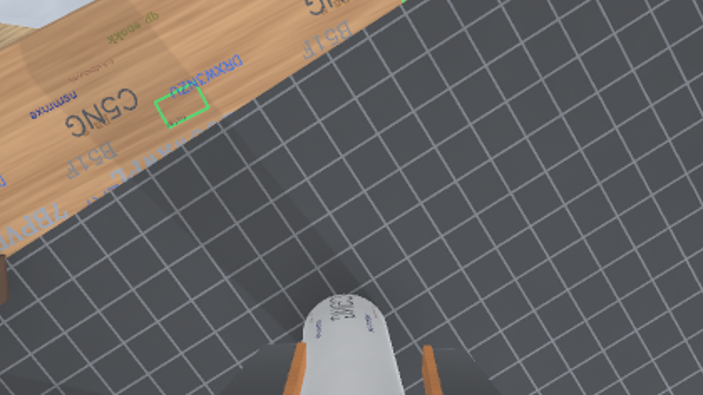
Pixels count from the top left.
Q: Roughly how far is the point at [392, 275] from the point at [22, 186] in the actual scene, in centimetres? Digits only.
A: 22.6
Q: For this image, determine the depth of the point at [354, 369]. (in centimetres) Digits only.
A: 28.8
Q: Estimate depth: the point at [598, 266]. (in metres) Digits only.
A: 0.393
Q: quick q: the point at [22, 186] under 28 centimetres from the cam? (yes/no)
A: no
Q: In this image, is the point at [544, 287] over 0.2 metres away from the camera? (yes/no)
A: yes
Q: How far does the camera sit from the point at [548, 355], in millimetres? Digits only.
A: 404
